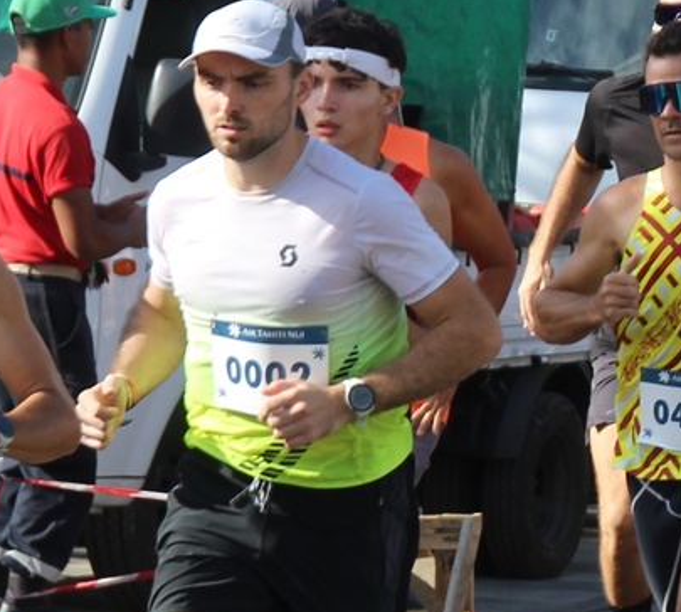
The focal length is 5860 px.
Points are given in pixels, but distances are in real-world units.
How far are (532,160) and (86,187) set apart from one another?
8.50 metres

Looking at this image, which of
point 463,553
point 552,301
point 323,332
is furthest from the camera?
point 463,553

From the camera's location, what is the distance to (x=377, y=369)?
38.0 ft

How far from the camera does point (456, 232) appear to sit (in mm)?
15611

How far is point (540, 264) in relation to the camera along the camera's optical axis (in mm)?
16058

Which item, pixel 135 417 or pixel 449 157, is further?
pixel 135 417

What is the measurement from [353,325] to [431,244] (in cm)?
22

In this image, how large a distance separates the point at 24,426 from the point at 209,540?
0.72 m

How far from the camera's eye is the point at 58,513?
59.7 feet

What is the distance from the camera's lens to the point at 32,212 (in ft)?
59.8

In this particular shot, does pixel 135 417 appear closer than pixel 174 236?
No

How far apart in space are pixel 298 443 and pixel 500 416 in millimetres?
12514

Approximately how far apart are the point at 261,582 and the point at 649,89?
2.98 meters

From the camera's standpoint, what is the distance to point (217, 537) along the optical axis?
37.8 feet

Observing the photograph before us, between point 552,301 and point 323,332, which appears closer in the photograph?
point 323,332

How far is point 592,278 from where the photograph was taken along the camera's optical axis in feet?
47.0

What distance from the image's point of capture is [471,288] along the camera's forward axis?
1161 centimetres

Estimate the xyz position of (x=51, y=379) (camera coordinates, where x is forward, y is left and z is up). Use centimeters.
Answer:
(1113, 55, -14)

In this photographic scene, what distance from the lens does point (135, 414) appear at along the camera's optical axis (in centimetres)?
1996

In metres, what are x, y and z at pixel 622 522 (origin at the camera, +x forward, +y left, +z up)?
(15.67, -0.75, -0.58)

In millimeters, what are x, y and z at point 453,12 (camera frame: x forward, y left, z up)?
(23232, -446, 1161)

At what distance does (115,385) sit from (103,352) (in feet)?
26.2

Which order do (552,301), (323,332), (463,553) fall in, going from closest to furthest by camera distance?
(323,332)
(552,301)
(463,553)
